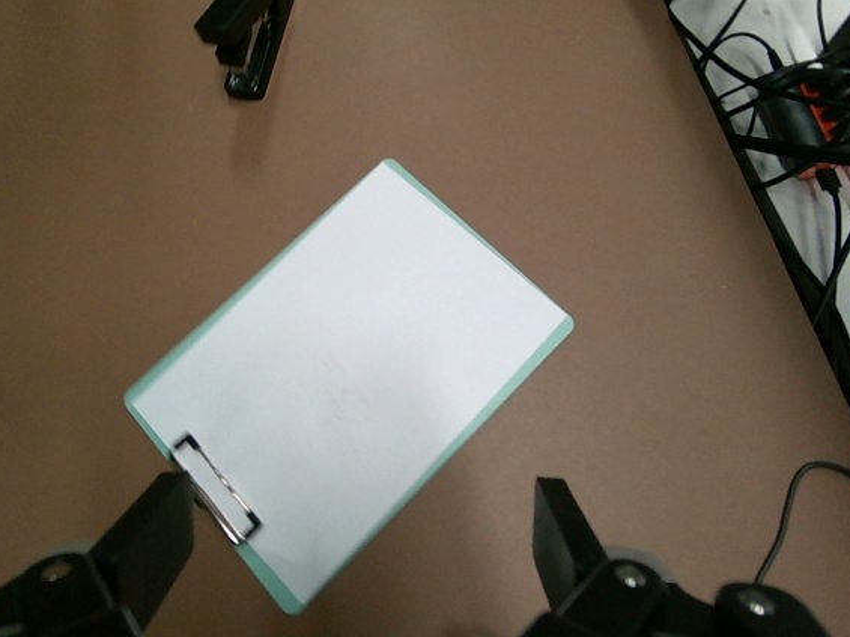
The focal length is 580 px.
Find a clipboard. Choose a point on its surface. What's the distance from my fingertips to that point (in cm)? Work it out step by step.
Where the fingertips would meet: at (368, 490), depth ~ 16.4 cm
Clipboard: at (351, 366), depth ~ 47.0 cm
Ahead = object depth - fingertip depth = 47.0 - 16.4 = 30.6 cm
Right of the fingertips ~ -3.4 cm
Down from the fingertips ~ 1.2 cm
Distance = sqrt(ahead**2 + right**2 + down**2) = sqrt(30.6**2 + (-3.4)**2 + 1.2**2) = 30.8 cm
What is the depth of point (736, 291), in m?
0.462
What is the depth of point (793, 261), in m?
0.468
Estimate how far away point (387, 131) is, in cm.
53.8
